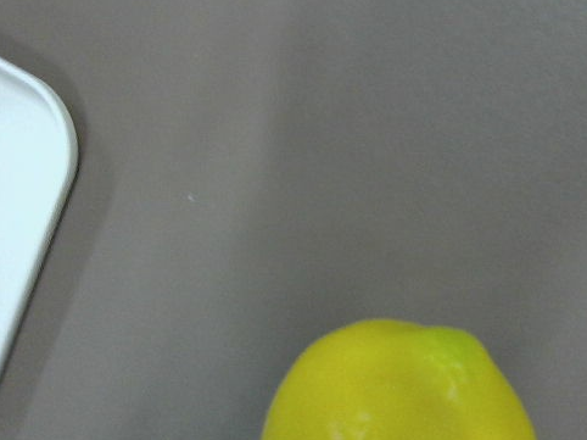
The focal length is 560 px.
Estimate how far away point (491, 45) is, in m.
0.217
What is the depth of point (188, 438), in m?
0.269
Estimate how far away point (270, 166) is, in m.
0.244
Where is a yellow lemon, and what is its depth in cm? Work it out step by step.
Pixel: (384, 391)
Endpoints: (278, 392), (513, 392)
Apparent size = 513 - 278 = 235 px
Real size ~ 6.4 cm
Depth = focal length * real size / apparent size = 560 * 6.4 / 235 = 15.3 cm
